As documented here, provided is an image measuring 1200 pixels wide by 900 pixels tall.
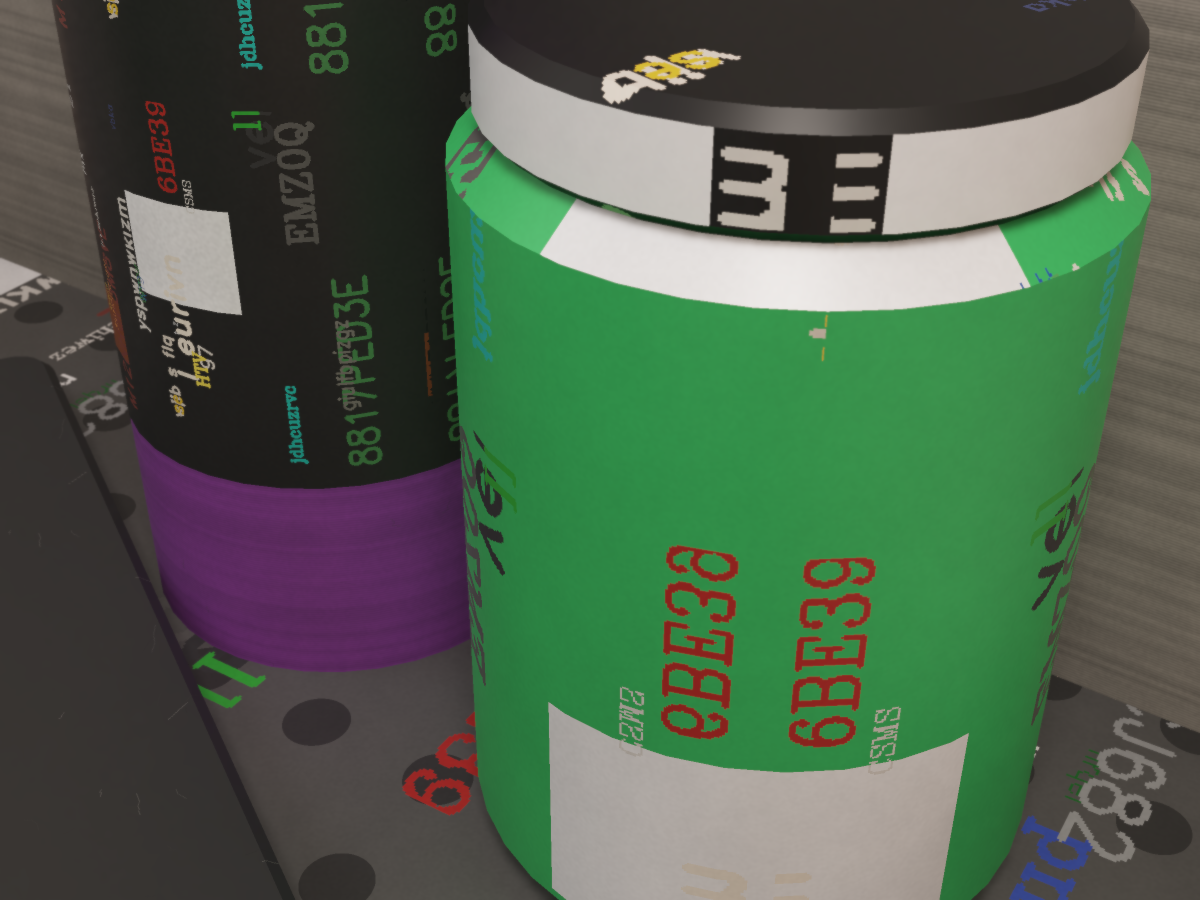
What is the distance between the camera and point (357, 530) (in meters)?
0.269

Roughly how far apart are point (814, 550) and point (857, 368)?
0.024 metres

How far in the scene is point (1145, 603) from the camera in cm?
26.7

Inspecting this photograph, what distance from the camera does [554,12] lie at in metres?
0.185

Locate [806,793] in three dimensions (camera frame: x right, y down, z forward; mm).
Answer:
(27, 44, 205)

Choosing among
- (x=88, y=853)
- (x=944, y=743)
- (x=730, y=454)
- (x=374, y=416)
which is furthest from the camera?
(x=374, y=416)

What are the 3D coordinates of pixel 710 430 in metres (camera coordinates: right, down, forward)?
(0.012, -0.002, 0.177)

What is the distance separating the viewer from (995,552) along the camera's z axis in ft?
0.631

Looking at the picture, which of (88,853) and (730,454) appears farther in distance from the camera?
(88,853)

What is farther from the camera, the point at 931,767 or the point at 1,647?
the point at 1,647

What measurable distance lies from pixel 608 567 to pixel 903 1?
0.251ft

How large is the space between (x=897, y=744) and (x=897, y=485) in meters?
0.041

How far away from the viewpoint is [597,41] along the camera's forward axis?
0.177 metres

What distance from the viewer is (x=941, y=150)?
162 millimetres

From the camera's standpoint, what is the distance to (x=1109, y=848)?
25.1 centimetres

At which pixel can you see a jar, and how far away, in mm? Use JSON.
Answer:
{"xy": [781, 424], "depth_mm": 175}

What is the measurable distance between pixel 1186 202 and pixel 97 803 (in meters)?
0.185

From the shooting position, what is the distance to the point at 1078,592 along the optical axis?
27.4 cm
